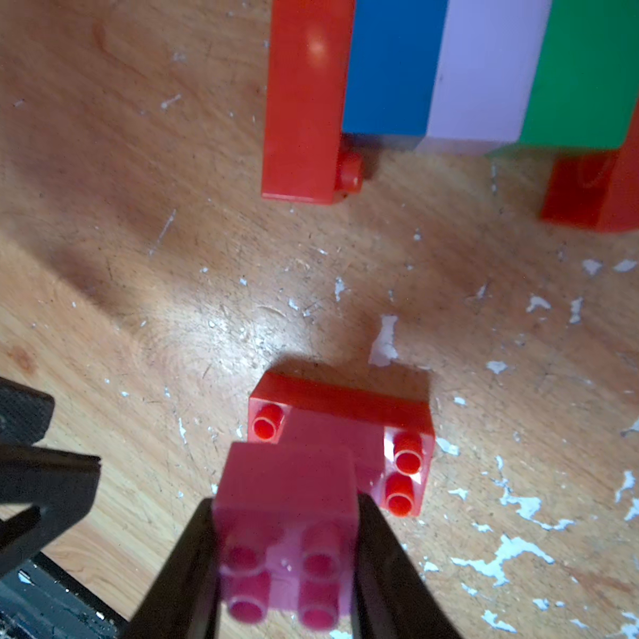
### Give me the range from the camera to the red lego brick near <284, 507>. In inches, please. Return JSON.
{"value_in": 3.0}

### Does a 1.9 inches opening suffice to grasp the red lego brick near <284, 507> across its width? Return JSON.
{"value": true}

